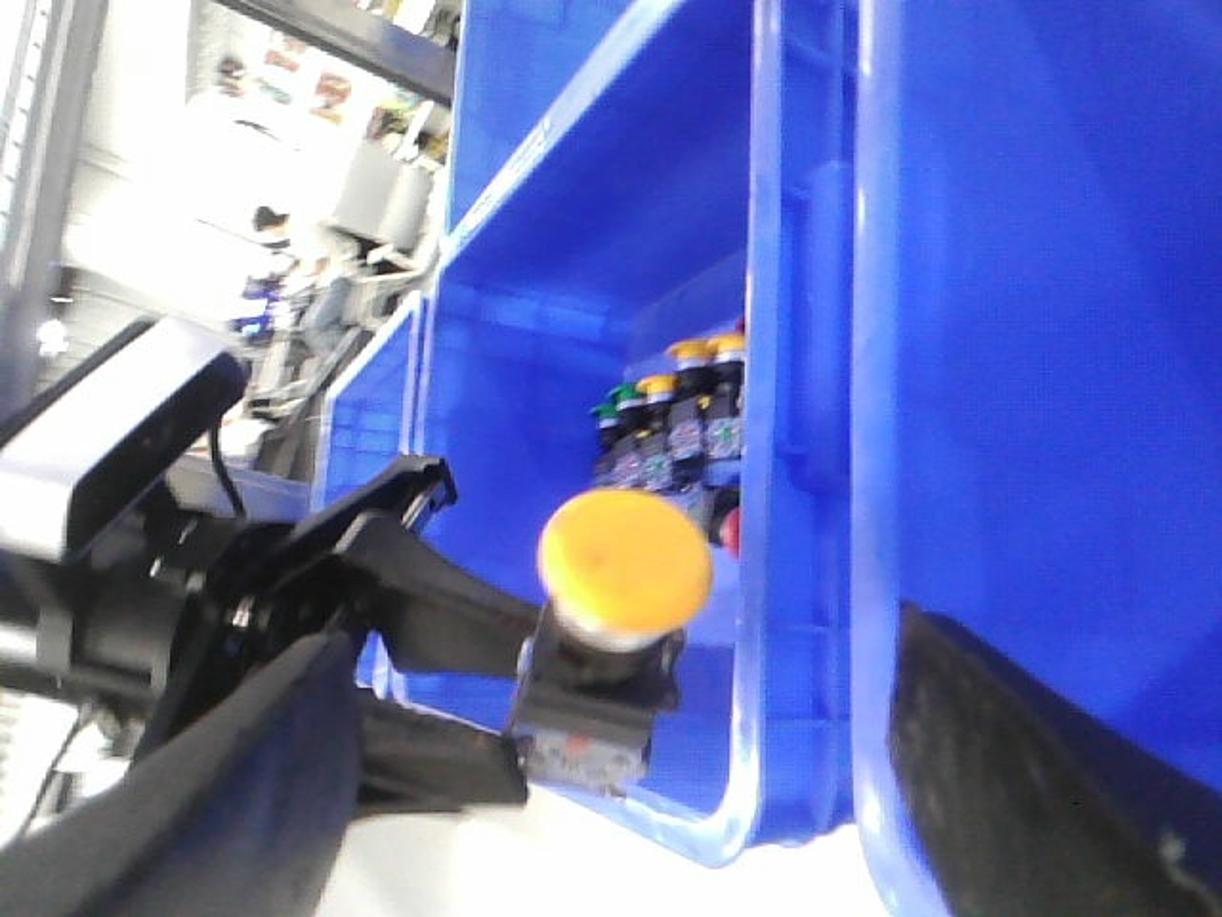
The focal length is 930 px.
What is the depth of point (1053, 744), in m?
0.083
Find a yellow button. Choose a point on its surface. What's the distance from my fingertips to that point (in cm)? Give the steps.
Where the fingertips would meet: pixel (623, 693), depth ~ 11.7 cm
Yellow button: pixel (625, 562), depth ~ 18.9 cm
Forward = object depth - fingertip depth = 18.9 - 11.7 = 7.2 cm
Right of the fingertips ~ 0.1 cm
Down from the fingertips ~ -0.7 cm
Straight-line distance = sqrt(forward**2 + right**2 + down**2) = sqrt(7.2**2 + 0.1**2 + (-0.7)**2) = 7.2 cm
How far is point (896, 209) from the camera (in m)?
0.229
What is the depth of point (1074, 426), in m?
0.237
